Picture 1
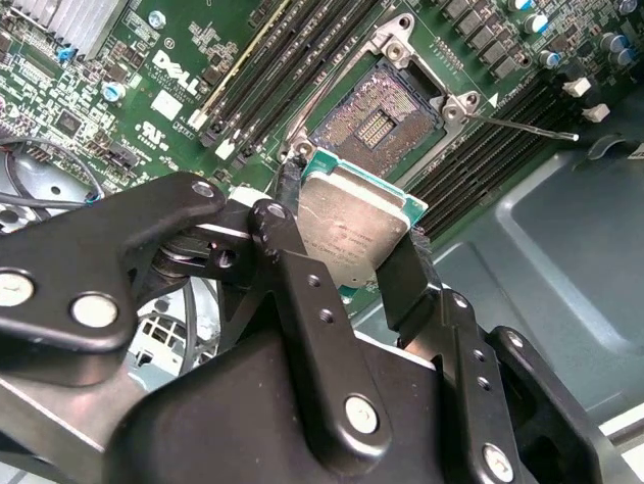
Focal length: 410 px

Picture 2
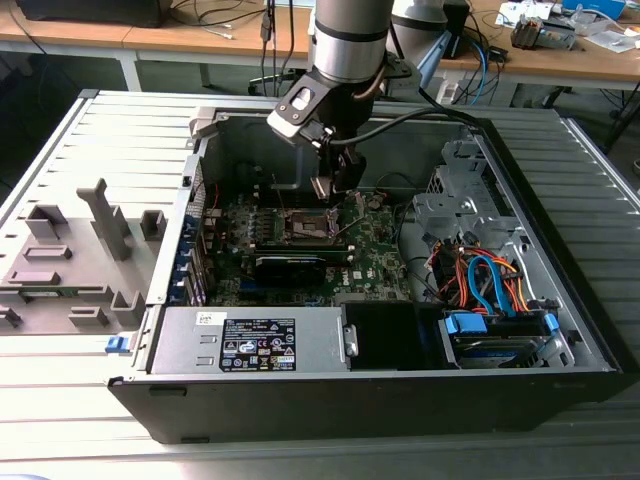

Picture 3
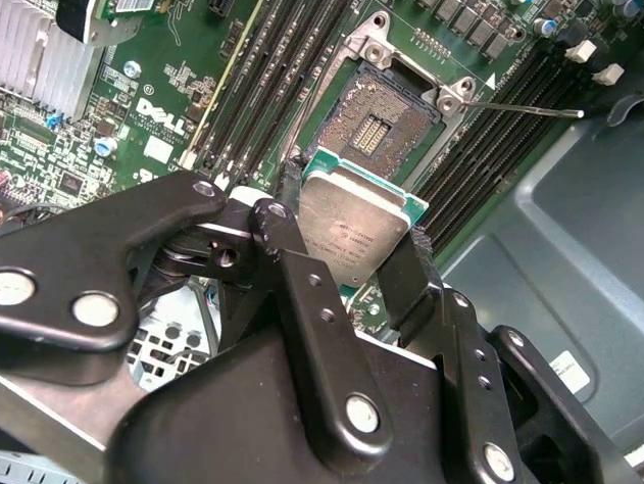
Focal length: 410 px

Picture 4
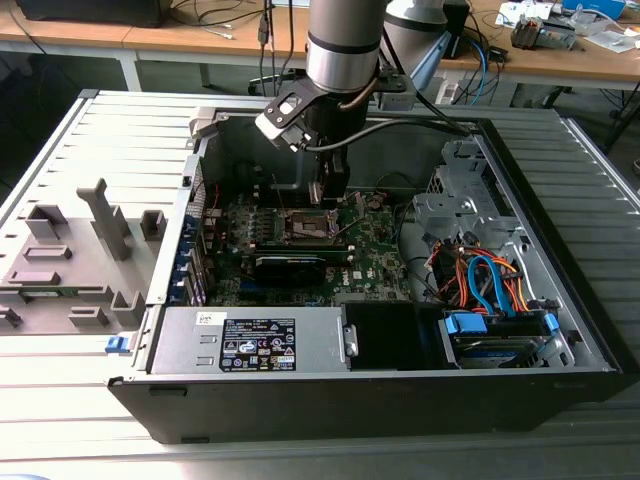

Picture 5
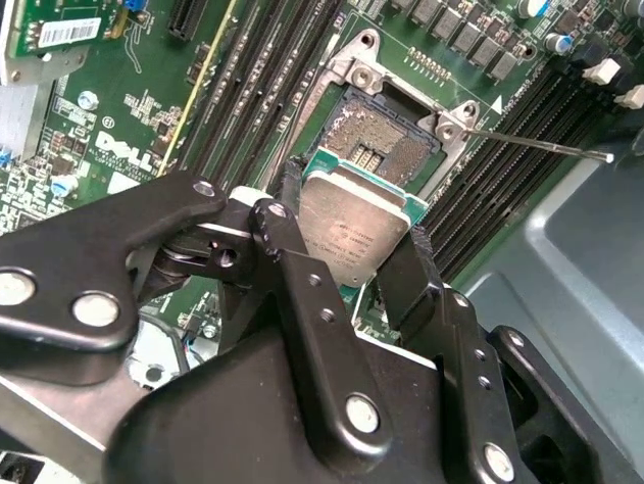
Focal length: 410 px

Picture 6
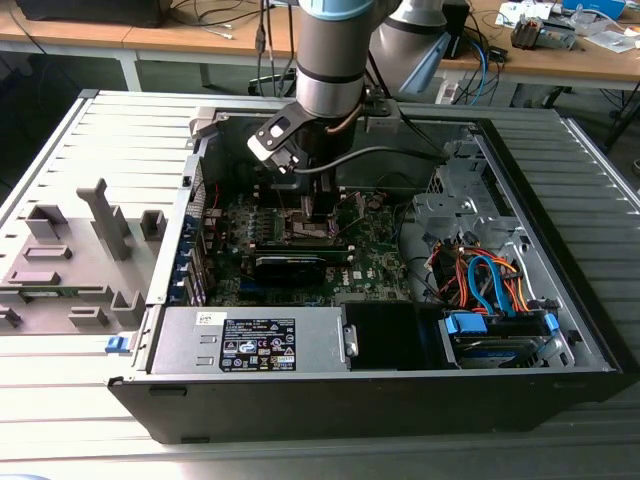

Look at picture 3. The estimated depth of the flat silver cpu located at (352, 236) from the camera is 14.7 cm.
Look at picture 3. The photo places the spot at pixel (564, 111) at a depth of 20.5 cm.
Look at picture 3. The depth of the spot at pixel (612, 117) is 19.9 cm.
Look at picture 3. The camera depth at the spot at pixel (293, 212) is 11.8 cm.
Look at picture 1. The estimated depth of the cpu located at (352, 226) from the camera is 14.4 cm.
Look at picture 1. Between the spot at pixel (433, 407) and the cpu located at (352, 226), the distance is 7.3 cm.
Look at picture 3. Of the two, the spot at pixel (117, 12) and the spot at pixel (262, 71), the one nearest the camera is the spot at pixel (117, 12).
